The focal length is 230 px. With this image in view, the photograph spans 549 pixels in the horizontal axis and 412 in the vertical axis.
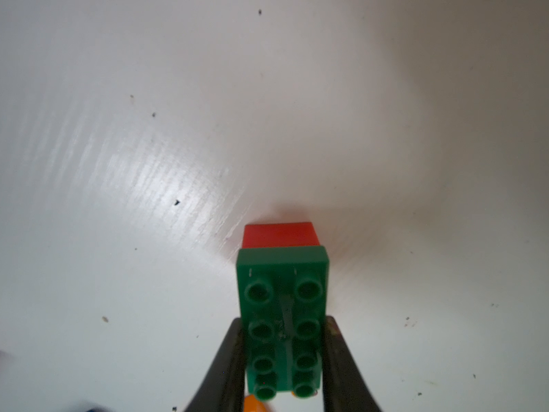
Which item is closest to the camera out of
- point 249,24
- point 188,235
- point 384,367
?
point 249,24

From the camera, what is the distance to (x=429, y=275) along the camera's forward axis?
134mm

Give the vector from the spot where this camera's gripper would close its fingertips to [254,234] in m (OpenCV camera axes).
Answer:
(-0.011, -0.038, 0.006)

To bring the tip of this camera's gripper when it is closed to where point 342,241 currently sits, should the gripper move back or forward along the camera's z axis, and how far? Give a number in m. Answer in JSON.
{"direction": "forward", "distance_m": 0.024}

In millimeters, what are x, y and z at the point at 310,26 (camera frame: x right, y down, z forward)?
(13, -62, 85)

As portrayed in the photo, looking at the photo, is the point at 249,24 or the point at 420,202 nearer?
the point at 249,24

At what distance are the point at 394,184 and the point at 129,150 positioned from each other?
118mm

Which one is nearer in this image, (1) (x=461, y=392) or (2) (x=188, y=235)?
(2) (x=188, y=235)

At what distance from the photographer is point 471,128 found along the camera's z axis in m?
0.10

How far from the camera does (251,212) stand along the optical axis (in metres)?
0.11

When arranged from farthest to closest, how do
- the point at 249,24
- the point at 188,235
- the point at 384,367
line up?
the point at 384,367 > the point at 188,235 > the point at 249,24

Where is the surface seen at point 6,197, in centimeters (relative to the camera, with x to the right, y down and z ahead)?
(-10.8, -0.3, 9.6)

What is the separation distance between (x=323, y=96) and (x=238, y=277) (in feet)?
0.24

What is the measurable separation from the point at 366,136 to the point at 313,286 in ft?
0.21

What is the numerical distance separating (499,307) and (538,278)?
29mm

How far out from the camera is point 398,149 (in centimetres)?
10.5

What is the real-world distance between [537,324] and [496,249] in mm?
81

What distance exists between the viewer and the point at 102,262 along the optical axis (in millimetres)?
110

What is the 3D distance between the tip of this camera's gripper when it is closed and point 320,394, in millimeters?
104

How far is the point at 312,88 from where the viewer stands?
92 millimetres

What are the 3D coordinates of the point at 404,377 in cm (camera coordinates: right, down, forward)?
(9.2, 11.3, 16.3)

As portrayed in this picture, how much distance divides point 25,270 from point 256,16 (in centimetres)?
14.2

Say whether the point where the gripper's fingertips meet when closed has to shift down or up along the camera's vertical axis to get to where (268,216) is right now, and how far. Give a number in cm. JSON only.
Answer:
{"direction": "up", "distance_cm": 4.5}

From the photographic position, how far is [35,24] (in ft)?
0.25

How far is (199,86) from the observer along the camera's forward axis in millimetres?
88

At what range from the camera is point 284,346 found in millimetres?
91

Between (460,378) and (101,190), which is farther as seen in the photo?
(460,378)
